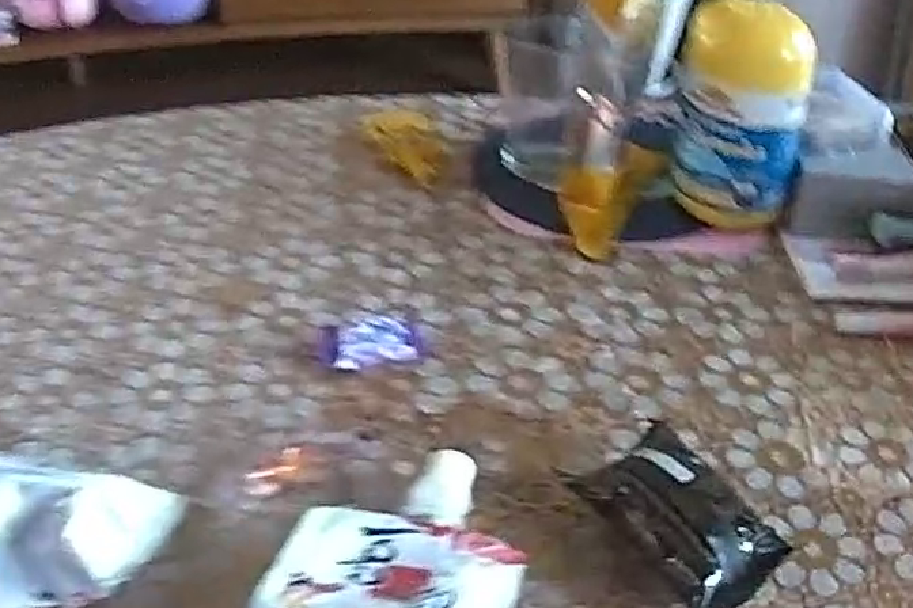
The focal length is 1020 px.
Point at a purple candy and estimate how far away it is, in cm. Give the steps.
Pixel: (362, 342)
Endpoints: (318, 350), (422, 333)
Span in the image = √((422 - 318)² + (350 - 333)²) = 105 px
True span ≈ 4.4 cm
Distance = focal length × true span / span in the image = 1020 × 4.4 / 105 = 42.7 cm
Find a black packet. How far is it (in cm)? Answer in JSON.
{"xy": [663, 496], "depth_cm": 31.6}
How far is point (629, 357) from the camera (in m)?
0.41
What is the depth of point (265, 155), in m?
0.55
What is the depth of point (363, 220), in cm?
49.7
